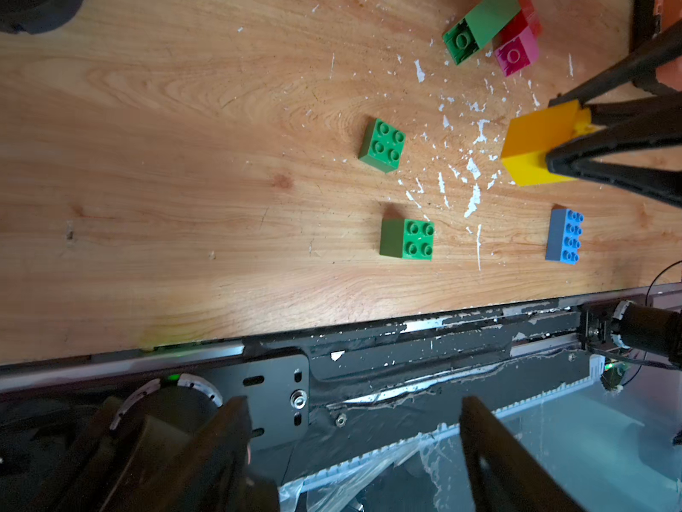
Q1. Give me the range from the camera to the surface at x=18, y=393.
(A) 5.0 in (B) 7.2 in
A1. (B)

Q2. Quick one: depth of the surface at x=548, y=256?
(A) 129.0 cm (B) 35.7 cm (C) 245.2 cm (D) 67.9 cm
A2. (B)

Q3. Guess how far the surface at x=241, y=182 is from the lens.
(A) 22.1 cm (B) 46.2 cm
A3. (A)

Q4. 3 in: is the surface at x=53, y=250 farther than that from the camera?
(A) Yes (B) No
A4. (A)

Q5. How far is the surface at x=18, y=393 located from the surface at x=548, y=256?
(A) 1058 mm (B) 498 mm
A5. (B)

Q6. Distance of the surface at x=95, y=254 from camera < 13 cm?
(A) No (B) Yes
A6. (A)

